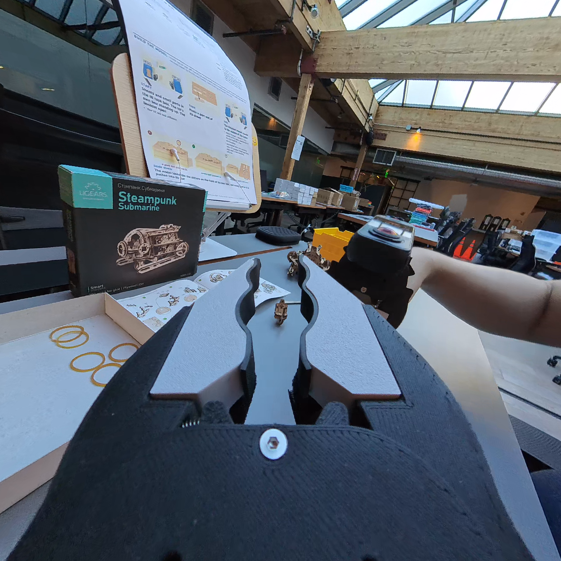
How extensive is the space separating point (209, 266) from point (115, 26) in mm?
4567

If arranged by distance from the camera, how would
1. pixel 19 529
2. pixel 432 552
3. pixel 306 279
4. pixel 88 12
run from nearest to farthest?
1. pixel 432 552
2. pixel 306 279
3. pixel 19 529
4. pixel 88 12

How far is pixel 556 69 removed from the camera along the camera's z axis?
9.008 ft

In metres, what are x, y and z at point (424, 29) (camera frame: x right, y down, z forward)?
(1.990, -3.476, 3.262)

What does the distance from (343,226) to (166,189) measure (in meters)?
1.997

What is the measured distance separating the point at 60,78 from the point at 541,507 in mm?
4645

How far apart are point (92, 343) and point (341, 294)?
0.297m

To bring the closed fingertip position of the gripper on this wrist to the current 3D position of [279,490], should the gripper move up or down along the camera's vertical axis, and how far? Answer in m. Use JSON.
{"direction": "down", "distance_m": 0.053}

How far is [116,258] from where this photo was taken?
0.336 meters

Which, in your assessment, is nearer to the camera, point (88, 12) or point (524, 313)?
point (524, 313)

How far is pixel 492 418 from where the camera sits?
1.019 ft

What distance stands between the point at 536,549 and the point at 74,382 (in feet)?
1.366

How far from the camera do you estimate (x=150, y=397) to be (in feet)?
0.208

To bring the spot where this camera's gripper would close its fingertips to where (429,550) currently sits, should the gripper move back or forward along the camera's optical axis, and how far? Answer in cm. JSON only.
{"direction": "back", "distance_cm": 11.5}

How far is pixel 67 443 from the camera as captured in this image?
0.152m

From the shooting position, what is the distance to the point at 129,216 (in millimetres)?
328

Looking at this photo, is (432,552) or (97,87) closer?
(432,552)

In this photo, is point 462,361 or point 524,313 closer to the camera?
point 524,313

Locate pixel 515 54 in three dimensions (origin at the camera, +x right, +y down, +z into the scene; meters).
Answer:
(2.881, -2.770, 2.885)

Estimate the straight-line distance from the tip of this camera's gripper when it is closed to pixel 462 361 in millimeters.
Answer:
460

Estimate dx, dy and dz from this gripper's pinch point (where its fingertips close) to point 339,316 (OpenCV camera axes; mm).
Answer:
(23, 28, -64)

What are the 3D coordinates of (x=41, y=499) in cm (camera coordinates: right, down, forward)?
(-15.1, 13.8, 14.8)

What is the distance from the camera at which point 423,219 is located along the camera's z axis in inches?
184.01

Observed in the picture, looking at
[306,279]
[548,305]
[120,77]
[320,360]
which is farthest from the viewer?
[120,77]

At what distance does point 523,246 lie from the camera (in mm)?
3717

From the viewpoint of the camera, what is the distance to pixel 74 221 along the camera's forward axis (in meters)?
0.280

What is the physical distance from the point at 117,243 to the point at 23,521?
0.282 m
